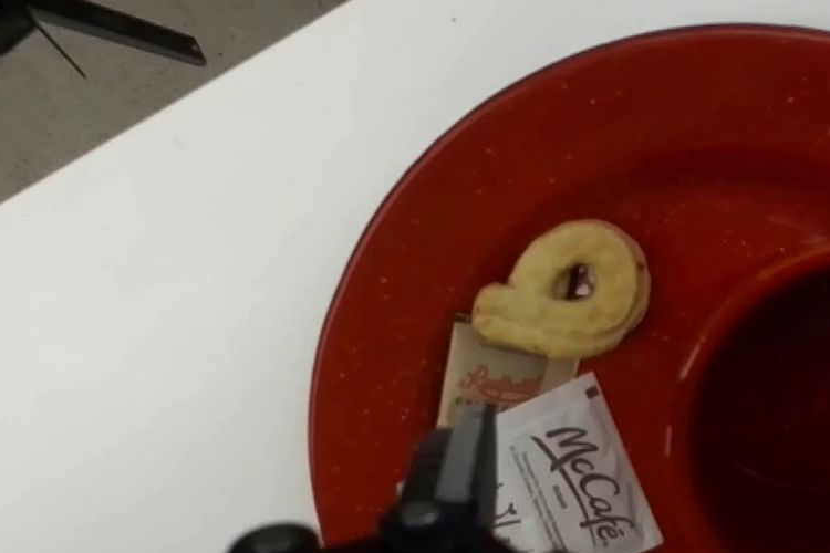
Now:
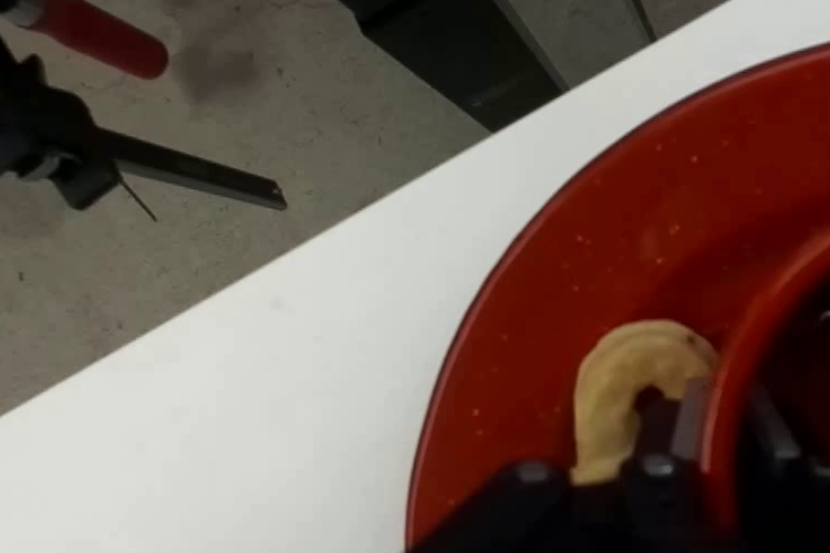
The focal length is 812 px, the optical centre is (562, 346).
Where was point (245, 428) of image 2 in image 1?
[155, 251]
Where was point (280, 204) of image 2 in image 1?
[200, 60]
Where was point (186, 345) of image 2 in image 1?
[99, 178]
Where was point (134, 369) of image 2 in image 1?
[54, 199]
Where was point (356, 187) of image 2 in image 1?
hidden
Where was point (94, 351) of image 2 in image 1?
hidden
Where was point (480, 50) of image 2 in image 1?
out of view
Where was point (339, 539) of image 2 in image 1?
[239, 346]
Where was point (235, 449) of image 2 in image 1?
[147, 270]
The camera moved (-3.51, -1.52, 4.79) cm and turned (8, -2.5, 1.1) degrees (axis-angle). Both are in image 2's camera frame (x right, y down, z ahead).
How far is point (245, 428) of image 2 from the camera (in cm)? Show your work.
In image 1: (155, 251)
Lens distortion: small
With the camera's turn undone = (155, 251) rotated by (-8, 2.5, -1.1) degrees = (200, 373)
Parallax in y = 373 - 428 = -55 px
Pixels from centre = 373 - 346 = 27 px
Depth = (focal length · move down - pixels from centre · move ahead) / parallax = (812 · (-1.52) - 27 · 4.79) / (-55) = (-1234.24 - 129.33) / (-55) = -1363.57 / (-55) = 24.8 cm
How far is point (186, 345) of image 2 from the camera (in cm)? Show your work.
In image 1: (99, 178)
Lens distortion: small
With the camera's turn undone = (99, 178) rotated by (-8, 2.5, -1.1) degrees = (151, 304)
Parallax in y = 304 - 345 = -41 px
Pixels from centre = 304 - 346 = -42 px
Depth = (focal length · move down - pixels from centre · move ahead) / parallax = (812 · (-1.52) - (-42) · 4.79) / (-41) = (-1234.24 - (-201.18)) / (-41) = -1033.06 / (-41) = 25.2 cm
